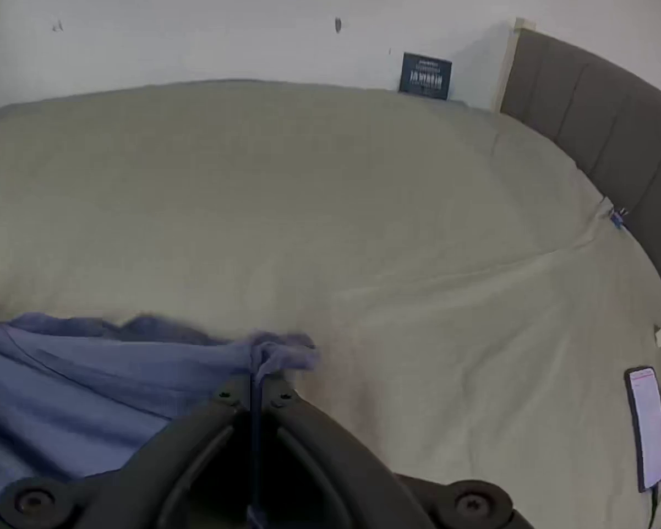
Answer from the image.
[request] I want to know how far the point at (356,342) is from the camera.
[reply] 273 mm
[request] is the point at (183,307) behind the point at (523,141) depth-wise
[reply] nope
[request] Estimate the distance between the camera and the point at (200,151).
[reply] 463 mm
